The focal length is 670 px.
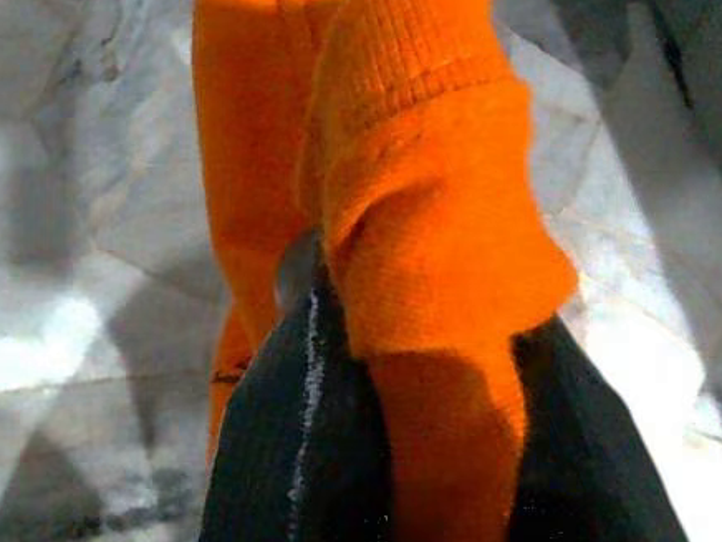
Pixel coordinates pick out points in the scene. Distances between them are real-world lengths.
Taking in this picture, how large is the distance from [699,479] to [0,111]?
0.955m

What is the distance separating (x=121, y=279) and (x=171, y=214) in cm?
9.7

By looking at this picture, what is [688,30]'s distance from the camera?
881mm

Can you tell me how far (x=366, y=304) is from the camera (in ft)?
0.203

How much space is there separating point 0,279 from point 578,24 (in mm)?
852

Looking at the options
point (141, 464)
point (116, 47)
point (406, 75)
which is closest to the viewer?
point (406, 75)

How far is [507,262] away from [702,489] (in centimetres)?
85.4

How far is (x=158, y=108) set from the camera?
0.852 meters

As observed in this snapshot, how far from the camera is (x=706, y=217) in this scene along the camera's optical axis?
0.899 metres

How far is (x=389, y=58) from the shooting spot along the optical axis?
63mm

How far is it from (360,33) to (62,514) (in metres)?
0.761

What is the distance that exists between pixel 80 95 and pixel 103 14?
5.12 inches

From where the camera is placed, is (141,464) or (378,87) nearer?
(378,87)

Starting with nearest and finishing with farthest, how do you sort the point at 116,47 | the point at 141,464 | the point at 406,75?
the point at 406,75, the point at 141,464, the point at 116,47

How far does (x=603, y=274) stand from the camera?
856mm

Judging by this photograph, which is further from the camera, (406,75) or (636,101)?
(636,101)

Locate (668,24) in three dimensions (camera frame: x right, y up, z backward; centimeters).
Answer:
(43.2, 34.8, -93.2)

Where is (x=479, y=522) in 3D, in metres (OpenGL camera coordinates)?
(0.010, -0.021, -0.060)

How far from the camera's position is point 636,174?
906mm

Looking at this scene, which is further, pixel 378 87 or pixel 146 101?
pixel 146 101

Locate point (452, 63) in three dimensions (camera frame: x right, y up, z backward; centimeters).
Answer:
(0.9, 1.9, -6.2)

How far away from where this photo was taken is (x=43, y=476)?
28.08 inches

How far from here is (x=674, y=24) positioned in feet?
2.991
